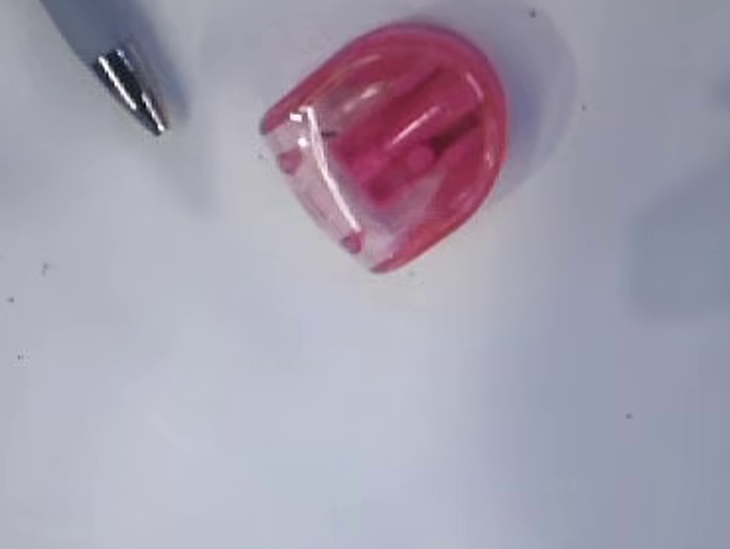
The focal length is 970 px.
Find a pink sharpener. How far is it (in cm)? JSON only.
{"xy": [385, 143], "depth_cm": 16.6}
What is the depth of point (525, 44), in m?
0.171
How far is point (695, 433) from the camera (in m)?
0.201
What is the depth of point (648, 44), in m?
0.168
